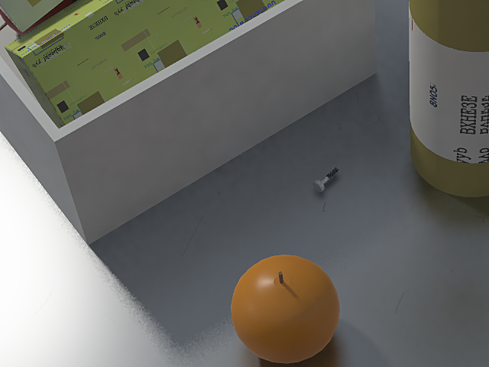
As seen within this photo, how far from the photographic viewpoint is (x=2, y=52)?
3.823 ft

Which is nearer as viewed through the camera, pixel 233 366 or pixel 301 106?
pixel 233 366

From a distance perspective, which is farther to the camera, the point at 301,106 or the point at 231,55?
the point at 301,106

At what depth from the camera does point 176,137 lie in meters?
1.025

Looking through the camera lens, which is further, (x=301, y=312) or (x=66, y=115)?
(x=66, y=115)

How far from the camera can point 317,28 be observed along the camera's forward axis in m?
1.038

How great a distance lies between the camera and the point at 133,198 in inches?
41.06

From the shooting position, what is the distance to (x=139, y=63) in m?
1.025

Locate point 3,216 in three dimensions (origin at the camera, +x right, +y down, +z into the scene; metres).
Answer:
(-0.177, 0.024, 1.071)

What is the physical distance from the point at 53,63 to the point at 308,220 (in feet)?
0.694

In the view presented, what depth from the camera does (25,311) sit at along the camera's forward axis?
1.019 metres

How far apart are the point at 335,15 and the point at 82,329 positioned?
284 mm

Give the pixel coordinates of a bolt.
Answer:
(321, 183)

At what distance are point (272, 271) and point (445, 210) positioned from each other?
161 mm

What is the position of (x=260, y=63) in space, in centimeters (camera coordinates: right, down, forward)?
(1.1, -8.4, 102.6)

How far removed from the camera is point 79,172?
0.988 metres

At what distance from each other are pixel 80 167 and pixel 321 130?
20.0cm

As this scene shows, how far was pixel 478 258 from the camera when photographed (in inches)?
39.75
